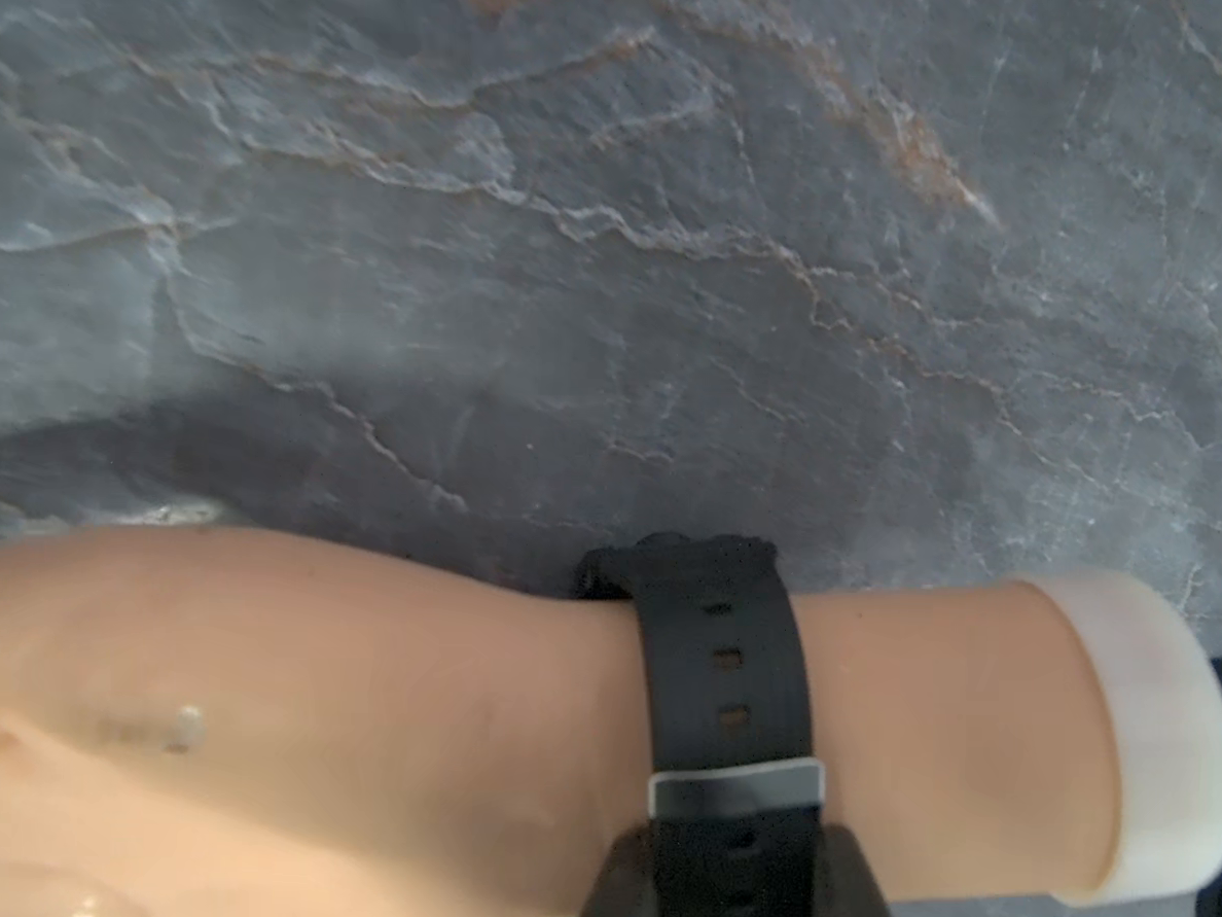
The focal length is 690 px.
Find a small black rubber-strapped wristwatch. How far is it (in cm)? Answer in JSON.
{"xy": [740, 779], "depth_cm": 7.8}
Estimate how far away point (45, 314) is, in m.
0.098
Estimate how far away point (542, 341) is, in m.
0.123
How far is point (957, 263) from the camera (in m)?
0.148
